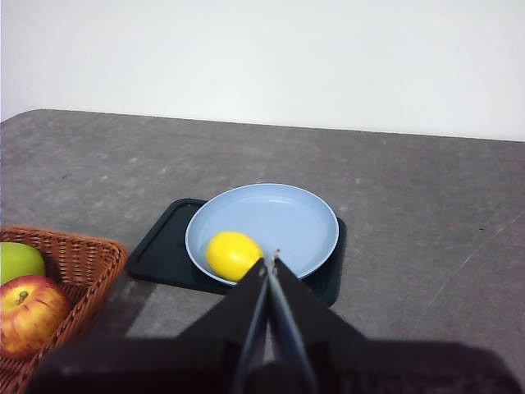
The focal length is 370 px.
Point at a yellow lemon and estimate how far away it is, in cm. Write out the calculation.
Position in the image: (232, 252)
Opposite edges: (214, 271), (247, 236)
Size in the image = √((247 − 214)² + (271 − 236)²) = 48 px
Actual size ≈ 5.3 cm
Distance from the camera = focal length × actual size / size in the image = 370 × 5.3 / 48 = 40.9 cm
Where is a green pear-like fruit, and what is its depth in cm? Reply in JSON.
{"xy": [20, 258], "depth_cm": 40.2}
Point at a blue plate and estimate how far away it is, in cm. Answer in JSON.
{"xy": [283, 217], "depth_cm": 52.3}
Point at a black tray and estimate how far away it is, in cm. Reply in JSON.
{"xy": [159, 260], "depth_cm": 47.6}
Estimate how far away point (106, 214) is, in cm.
56.8
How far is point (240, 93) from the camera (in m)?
0.786
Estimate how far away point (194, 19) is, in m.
0.724
